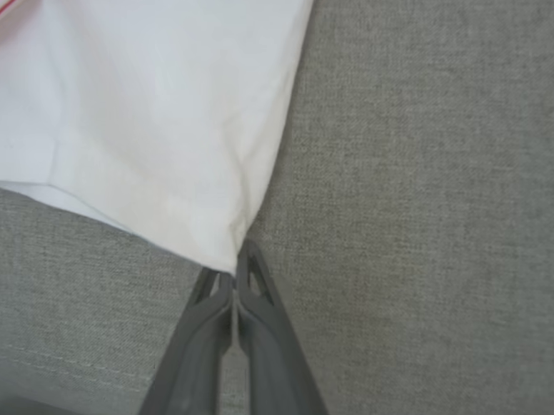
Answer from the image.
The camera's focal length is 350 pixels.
The distance between the camera and the spot at (478,219) comes out to 109 mm.
The distance from the spot at (278,44) to the spot at (476,222) is 84 mm.
The spot at (368,23) and the spot at (323,310) are 99 mm apart.
distance from the spot at (414,368) to the spot at (28,359) is roughly 143 mm
Measured from the camera, the spot at (323,310) is 112 mm away.
From the viewpoint of this photo, the spot at (476,222) is 109 mm away.
